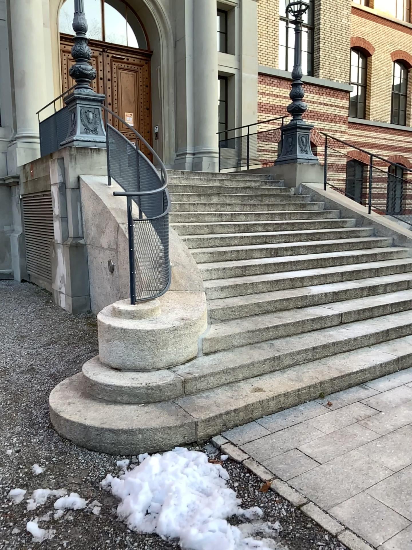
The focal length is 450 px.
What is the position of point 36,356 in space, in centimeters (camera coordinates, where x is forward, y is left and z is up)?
(446, 166, -86)

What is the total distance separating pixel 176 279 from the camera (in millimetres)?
4375

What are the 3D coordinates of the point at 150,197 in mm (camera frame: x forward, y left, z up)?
(3807, 460, 597)

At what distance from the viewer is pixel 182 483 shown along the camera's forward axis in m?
2.45

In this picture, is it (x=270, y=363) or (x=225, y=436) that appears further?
(x=270, y=363)

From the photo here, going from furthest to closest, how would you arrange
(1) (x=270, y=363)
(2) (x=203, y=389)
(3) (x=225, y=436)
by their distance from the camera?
(1) (x=270, y=363)
(2) (x=203, y=389)
(3) (x=225, y=436)

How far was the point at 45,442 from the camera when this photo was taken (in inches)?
118

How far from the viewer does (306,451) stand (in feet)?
9.36

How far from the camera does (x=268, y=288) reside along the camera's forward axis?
4.89 m

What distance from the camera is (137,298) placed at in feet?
12.8

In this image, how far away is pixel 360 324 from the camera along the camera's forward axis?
4598mm

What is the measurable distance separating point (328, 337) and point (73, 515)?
2759 mm

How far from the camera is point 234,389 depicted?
3400mm

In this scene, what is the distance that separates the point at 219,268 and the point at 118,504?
2.94 meters

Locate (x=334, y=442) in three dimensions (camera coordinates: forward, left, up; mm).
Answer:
(2947, -841, -1125)

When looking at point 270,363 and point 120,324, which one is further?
point 270,363

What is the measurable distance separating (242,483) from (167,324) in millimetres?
1322

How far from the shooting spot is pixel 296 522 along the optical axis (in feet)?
7.42

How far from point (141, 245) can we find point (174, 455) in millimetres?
1705

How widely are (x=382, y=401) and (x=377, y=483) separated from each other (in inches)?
42.1

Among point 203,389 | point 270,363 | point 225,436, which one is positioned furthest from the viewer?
point 270,363

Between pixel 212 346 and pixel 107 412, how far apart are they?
1.11m
